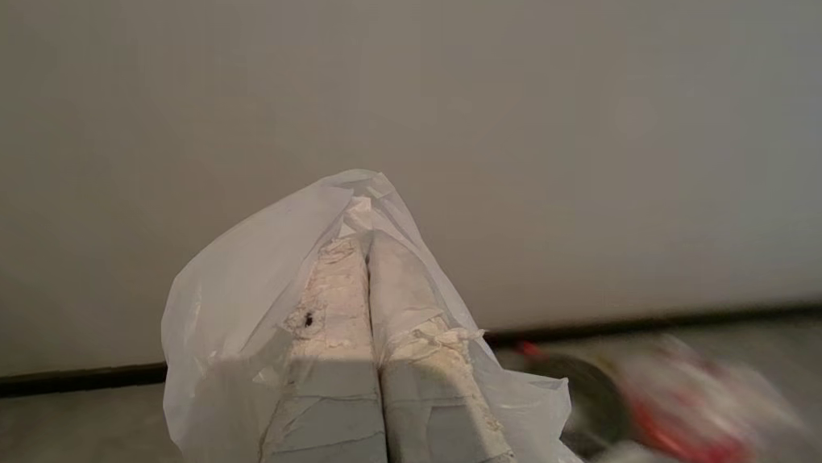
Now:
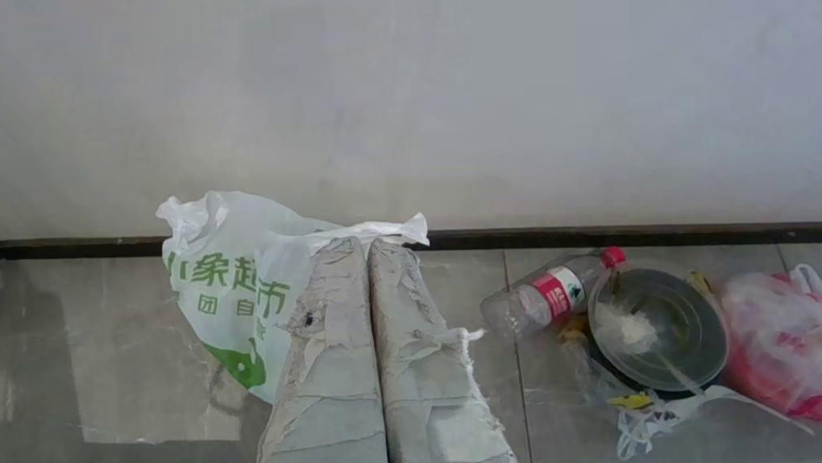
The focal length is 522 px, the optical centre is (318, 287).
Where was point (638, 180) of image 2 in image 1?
[527, 281]
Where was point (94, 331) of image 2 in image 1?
[74, 455]
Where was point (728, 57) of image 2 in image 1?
[551, 181]
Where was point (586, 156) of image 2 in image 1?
[480, 264]
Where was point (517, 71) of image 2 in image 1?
[408, 199]
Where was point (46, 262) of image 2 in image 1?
[32, 398]
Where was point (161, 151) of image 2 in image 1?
[145, 280]
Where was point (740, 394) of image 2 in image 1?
[656, 453]
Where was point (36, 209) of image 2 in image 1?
[32, 343]
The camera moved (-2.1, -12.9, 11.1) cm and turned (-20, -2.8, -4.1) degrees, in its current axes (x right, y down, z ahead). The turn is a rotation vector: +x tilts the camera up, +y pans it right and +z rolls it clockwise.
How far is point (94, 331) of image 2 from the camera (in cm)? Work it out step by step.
Same point in image 1: (74, 455)
Lens distortion: small
With the camera's turn undone = (74, 455) rotated by (20, 2.8, 4.1) degrees = (110, 250)
Parallax in y = 250 - 331 = -81 px
Pixels from centre = 250 - 287 = -37 px
Depth = (focal length * move down - pixels from centre * move ahead) / parallax = (522 * (-12.9) - (-37) * 11.1) / (-81) = (-6733.8 - (-410.7)) / (-81) = -6323.1 / (-81) = 78.1 cm
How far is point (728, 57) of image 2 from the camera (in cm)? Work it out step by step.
Same point in image 1: (551, 181)
Lens distortion: too large to triangulate
Depth by eye: about 47.6 cm
